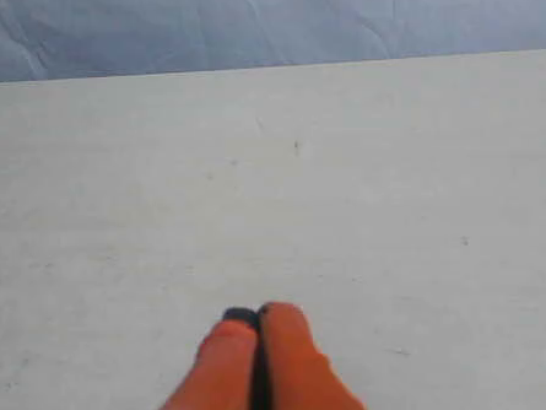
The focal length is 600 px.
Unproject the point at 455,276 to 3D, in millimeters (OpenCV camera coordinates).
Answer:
(111, 44, 372)

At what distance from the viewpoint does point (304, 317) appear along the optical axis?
356 millimetres

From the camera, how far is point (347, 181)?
0.464 metres

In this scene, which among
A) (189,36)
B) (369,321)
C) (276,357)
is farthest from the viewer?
(189,36)

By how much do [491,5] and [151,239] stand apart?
48.4 centimetres

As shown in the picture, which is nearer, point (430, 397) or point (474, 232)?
point (430, 397)

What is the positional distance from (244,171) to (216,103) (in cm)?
12.9

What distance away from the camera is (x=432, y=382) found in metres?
0.315

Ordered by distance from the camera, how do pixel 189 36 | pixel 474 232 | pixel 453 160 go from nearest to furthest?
pixel 474 232 < pixel 453 160 < pixel 189 36

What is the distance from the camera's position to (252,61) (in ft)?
2.483

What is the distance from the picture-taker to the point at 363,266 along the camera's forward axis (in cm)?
38.7

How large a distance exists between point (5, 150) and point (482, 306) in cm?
43.8

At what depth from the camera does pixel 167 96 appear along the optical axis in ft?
2.028

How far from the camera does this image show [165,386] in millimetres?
329

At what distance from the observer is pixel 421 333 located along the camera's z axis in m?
0.340

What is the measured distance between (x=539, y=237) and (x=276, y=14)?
1.445 ft

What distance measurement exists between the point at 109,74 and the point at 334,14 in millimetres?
304

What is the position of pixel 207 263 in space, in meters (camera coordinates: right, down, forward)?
(-0.044, 0.039, 0.405)

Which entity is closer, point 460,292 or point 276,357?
point 276,357

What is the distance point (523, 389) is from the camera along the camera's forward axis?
0.306 m

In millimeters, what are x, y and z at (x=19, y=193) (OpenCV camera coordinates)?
(-211, -10, 501)

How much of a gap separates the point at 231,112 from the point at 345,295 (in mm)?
266

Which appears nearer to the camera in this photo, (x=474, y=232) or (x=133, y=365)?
(x=133, y=365)
